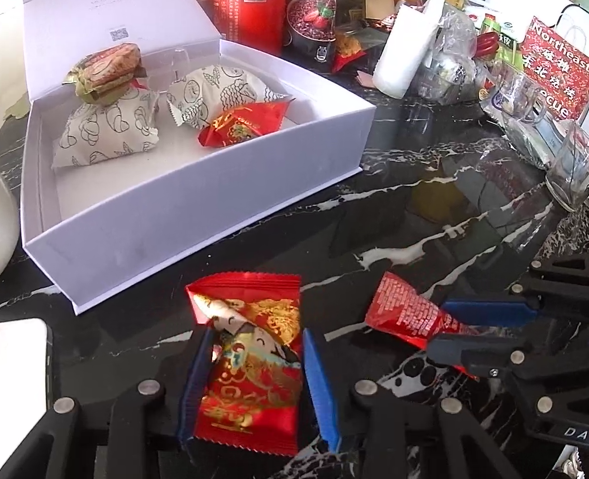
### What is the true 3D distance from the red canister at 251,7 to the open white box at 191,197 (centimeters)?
32.8 cm

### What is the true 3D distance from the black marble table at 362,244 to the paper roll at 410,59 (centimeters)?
29.4 cm

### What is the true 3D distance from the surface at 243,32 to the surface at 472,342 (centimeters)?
41.7 cm

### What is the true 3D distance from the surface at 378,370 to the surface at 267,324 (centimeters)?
7.0 cm

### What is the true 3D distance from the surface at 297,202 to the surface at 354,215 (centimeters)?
4.0 cm

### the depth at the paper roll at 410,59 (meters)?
0.310 m

